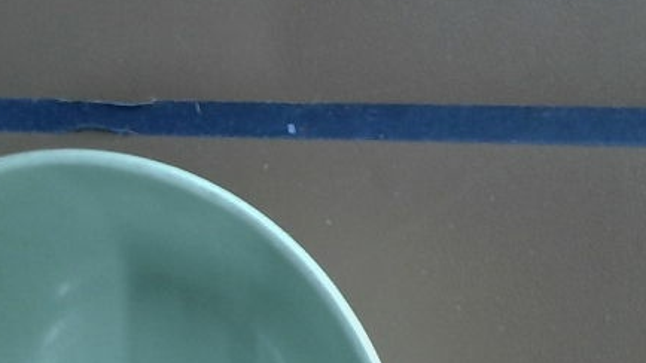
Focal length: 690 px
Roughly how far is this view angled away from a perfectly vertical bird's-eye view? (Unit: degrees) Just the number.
12
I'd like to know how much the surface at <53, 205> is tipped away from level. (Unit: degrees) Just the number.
63
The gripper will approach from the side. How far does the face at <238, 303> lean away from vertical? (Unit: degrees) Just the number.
65
